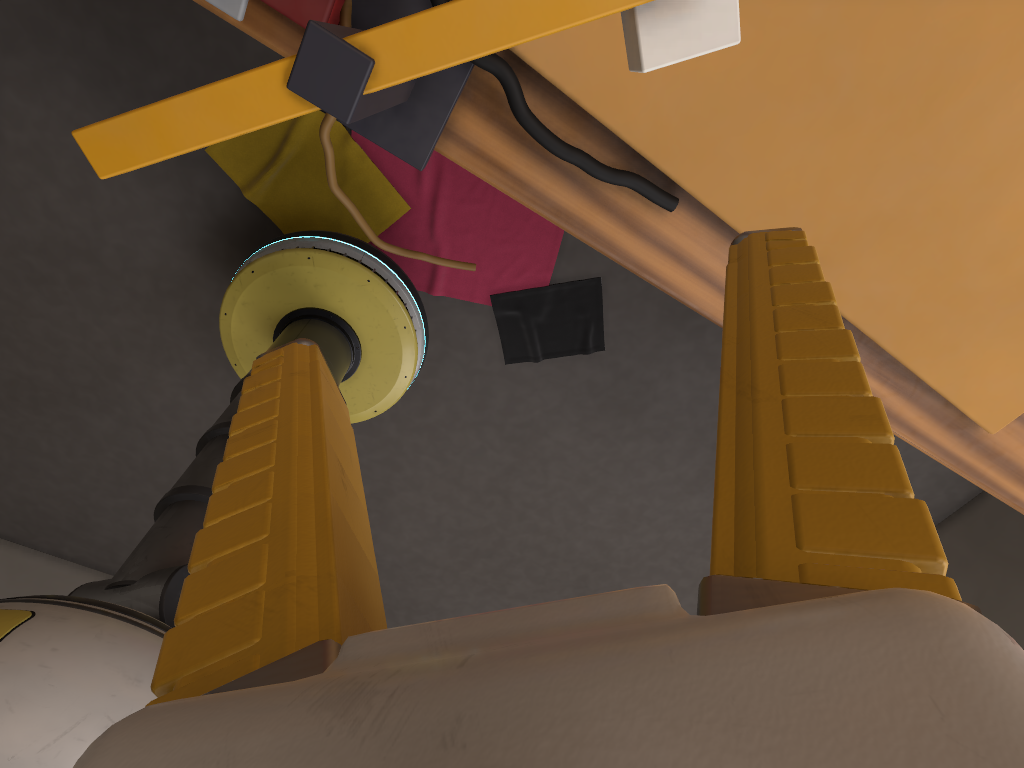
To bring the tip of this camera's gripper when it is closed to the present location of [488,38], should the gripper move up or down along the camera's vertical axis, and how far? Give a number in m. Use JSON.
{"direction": "up", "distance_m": 0.181}

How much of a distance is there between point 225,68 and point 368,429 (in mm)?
986

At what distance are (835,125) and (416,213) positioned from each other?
1.006 meters

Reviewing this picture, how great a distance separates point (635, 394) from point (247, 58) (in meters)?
1.277

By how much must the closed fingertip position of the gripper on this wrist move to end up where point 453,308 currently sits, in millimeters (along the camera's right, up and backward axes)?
(-163, 189, -1322)

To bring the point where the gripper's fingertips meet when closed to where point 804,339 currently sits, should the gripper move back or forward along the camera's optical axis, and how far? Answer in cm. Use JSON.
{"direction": "back", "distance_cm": 7.0}

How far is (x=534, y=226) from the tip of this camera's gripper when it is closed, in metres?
1.265

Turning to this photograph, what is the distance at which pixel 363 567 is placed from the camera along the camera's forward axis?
101 mm

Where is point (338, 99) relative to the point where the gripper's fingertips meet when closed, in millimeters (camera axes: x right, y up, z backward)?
(-106, 152, -158)

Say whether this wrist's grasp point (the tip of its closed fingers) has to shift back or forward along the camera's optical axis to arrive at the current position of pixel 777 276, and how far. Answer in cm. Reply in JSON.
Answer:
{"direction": "back", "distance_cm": 4.7}

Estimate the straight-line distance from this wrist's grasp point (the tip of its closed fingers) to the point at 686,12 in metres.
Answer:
0.271

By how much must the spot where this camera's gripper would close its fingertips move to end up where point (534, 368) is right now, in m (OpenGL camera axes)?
(0.062, 0.028, -1.418)

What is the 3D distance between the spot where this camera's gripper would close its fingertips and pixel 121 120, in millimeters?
329

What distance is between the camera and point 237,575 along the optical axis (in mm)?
81

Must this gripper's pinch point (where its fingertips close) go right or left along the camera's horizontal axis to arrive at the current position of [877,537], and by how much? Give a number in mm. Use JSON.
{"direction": "right", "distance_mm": 37}

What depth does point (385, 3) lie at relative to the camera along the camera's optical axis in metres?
0.482

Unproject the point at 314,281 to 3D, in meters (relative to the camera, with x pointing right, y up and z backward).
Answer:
(-0.421, 0.219, -1.167)

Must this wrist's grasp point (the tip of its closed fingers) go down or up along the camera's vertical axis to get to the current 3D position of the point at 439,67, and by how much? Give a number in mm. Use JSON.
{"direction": "up", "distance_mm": 169}

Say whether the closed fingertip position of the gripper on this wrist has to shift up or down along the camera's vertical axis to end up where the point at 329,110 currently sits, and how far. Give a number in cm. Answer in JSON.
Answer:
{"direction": "up", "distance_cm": 14.7}

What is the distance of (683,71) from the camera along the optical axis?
0.508m
